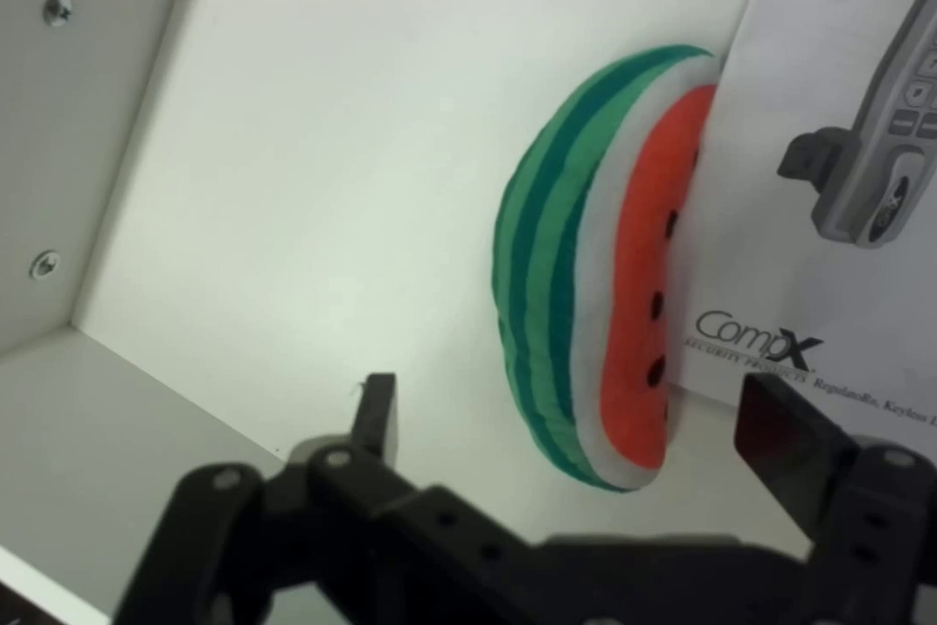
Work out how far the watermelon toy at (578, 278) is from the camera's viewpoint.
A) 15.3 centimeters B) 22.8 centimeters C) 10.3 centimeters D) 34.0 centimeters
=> A)
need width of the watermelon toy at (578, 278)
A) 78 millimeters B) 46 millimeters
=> B)
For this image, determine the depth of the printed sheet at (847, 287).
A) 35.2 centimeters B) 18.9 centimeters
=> B)
